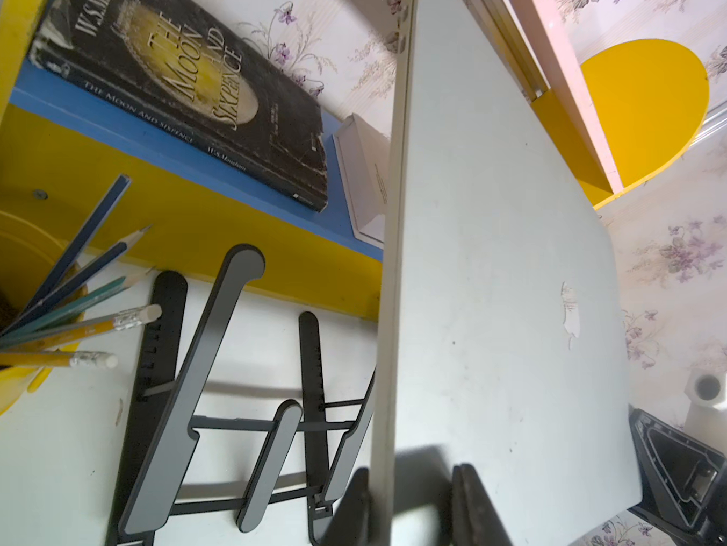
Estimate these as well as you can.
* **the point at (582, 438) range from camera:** 17 centimetres
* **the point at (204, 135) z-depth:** 31 centimetres
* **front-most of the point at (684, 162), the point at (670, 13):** the point at (670, 13)
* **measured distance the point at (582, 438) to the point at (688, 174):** 82 centimetres
